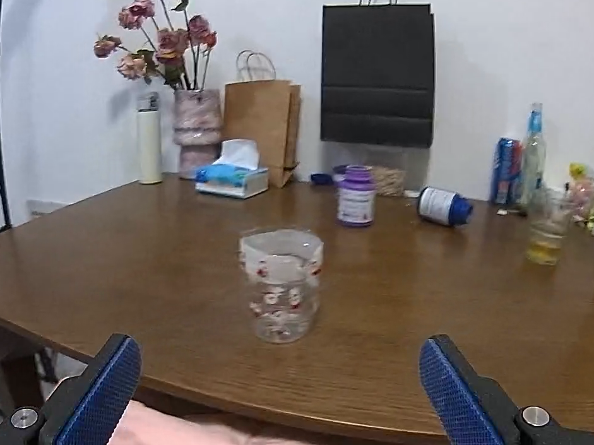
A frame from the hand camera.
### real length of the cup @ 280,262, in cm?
Around 10.4 cm long.

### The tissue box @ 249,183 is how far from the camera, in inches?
The depth is 32.1 in.

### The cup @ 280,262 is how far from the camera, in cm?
The depth is 31.0 cm.

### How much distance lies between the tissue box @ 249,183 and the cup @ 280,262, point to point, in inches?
Roughly 20.6 in.

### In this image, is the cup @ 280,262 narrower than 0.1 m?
Yes.

